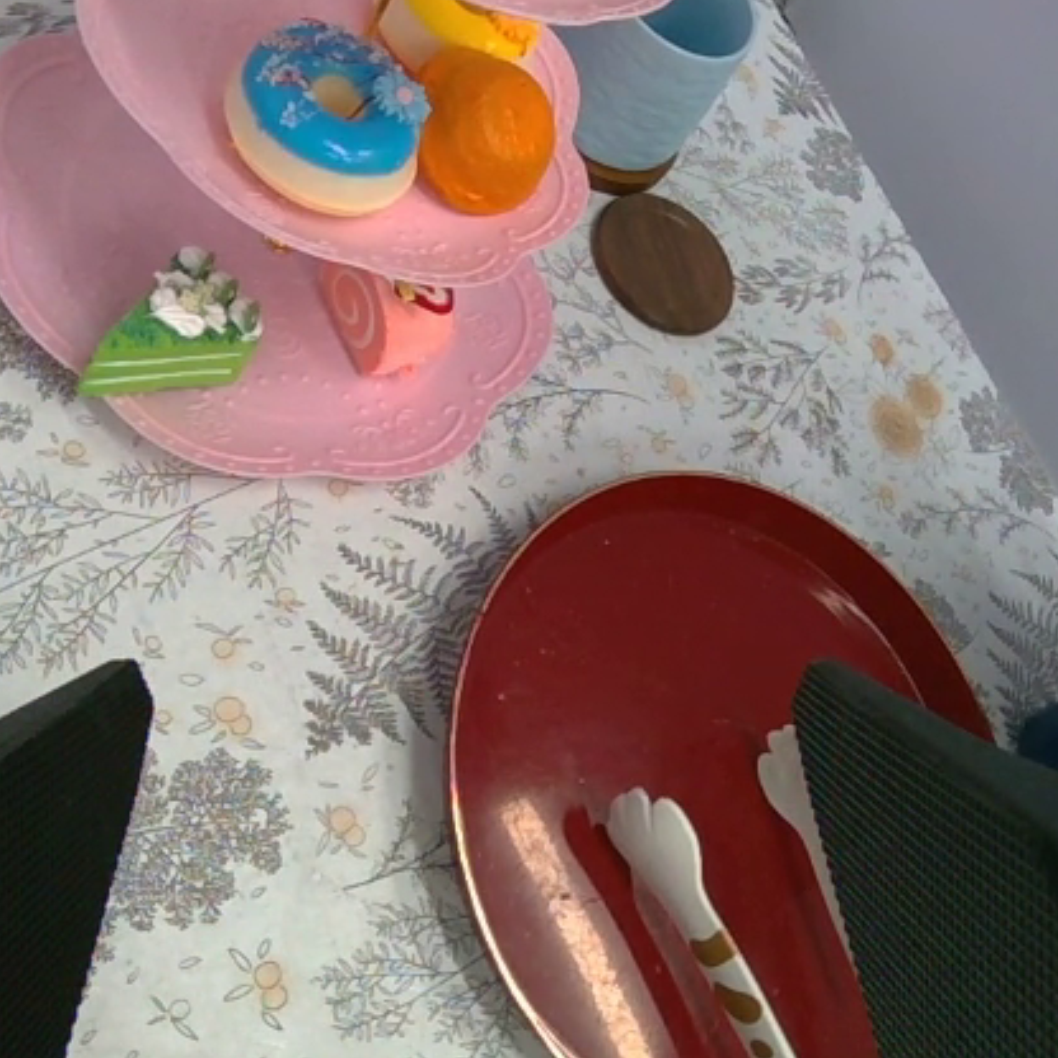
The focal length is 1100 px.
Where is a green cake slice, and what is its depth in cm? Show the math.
Location: (181, 344)
Edge pixels: (131, 312), (215, 385)
Span in the image = sqrt((215 - 131)^2 + (385 - 312)^2) = 111 px
Real span: about 4.5 cm
Depth = focal length * real span / span in the image = 1100 * 4.5 / 111 = 44.6 cm
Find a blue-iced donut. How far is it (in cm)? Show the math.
Location: (331, 156)
Edge pixels: (241, 72), (413, 166)
Span in the image = sqrt((413 - 241)^2 + (166 - 72)^2) = 196 px
Real span: about 6.3 cm
Depth = focal length * real span / span in the image = 1100 * 6.3 / 196 = 35.4 cm
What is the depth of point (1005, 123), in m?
0.728
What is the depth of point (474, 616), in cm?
47.4
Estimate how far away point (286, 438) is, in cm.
45.7
